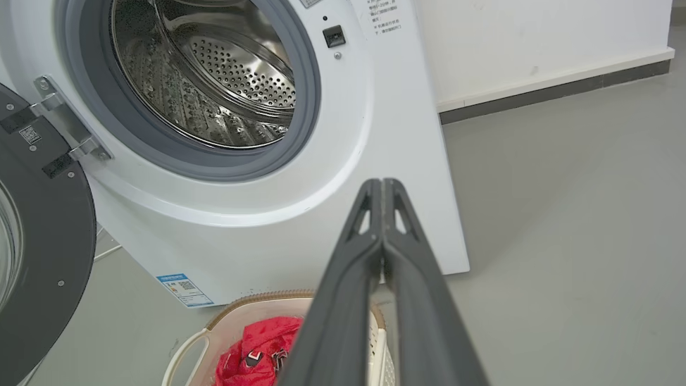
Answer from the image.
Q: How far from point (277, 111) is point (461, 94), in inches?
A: About 21.7 inches
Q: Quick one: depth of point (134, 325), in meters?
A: About 0.898 meters
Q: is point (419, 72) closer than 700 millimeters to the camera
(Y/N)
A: Y
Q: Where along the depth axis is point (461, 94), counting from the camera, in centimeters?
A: About 102.3 centimeters
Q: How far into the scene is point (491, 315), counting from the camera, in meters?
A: About 0.583 meters
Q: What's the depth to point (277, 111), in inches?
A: About 34.3 inches
